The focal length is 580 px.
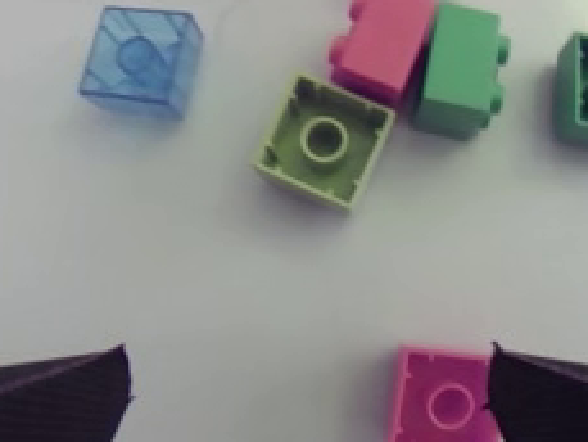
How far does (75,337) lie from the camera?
0.187 meters

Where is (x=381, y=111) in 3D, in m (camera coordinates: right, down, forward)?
(0.025, -0.031, 0.162)

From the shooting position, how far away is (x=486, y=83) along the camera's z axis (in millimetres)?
153

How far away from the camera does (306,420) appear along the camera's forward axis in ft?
0.580

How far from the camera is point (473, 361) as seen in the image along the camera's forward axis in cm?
16.0

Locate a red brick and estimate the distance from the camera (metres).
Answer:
(442, 404), 0.159 metres

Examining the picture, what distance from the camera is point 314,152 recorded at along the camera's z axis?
17.3 centimetres

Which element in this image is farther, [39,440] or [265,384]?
[265,384]

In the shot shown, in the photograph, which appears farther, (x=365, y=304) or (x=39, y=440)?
(x=365, y=304)

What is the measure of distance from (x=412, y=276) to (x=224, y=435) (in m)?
0.079

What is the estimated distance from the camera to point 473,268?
178mm

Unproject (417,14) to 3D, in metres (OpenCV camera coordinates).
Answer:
(0.035, -0.059, 0.157)

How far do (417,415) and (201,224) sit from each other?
9.0 cm

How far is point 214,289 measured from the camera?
18.5 cm

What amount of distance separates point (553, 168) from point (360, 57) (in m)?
0.076

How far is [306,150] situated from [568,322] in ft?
0.331

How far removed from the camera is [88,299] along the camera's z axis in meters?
0.188

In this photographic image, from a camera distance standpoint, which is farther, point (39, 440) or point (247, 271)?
point (247, 271)
